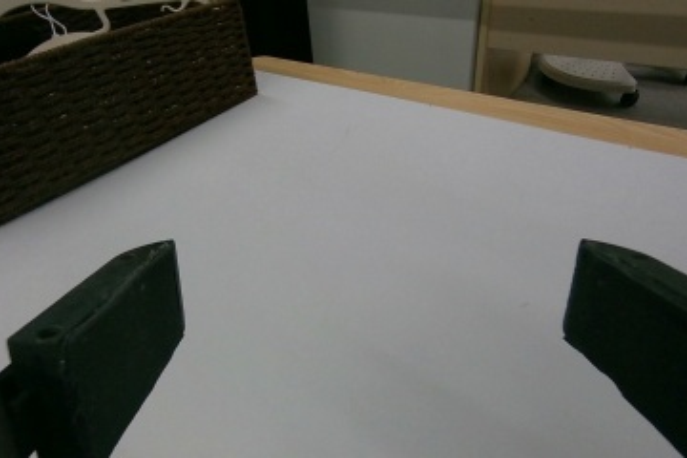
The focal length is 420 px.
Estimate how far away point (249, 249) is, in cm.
32.2
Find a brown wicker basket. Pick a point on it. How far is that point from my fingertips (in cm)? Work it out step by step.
Where the fingertips would meet: at (368, 252), depth: about 11.2 cm
Brown wicker basket: at (56, 115), depth: about 38.2 cm
Ahead = object depth - fingertip depth = 38.2 - 11.2 = 27.0 cm
Right of the fingertips: about -26.8 cm
Down from the fingertips: about -11.2 cm
Total distance = sqrt(ahead^2 + right^2 + down^2) = sqrt(27.0^2 + (-26.8)^2 + (-11.2)^2) = 39.7 cm
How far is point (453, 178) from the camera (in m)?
0.363
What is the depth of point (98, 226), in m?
0.367
